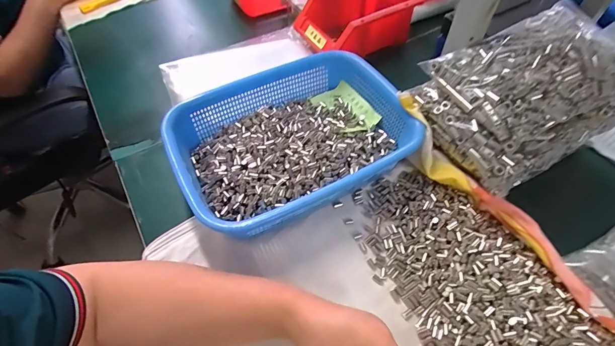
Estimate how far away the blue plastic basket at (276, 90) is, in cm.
43.1
